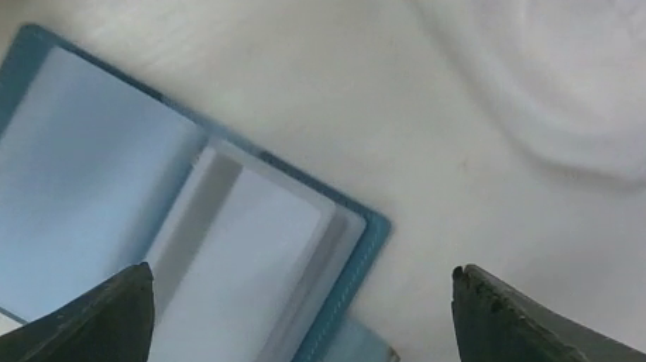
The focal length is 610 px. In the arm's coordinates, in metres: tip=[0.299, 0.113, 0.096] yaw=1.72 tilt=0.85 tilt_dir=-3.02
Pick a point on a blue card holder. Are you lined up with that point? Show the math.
Blue card holder: at (346, 347)
Going straight down, the gripper lands at: (296, 246)
Gap right in the image ≈ 0.019 m
Gap up in the image ≈ -0.040 m
Image right, in the arm's axes = (cos(yaw), sin(yaw)) = (cos(1.72), sin(1.72)) = (-0.149, 0.989)
Image up, in the arm's axes = (-sin(yaw), cos(yaw)) = (-0.989, -0.149)
Move = gap right × image right + gap up × image up = 0.019 × (-0.149, 0.989) + (-0.040) × (-0.989, -0.149) = (0.037, 0.025) m
New position = tip + move = (0.299, 0.113) + (0.037, 0.025) = (0.336, 0.138) m
Length of the move = √(0.037² + 0.025²) = 0.045 m
Lined up (within 0.02 m)? 0.045 ≥ 0.02, so no
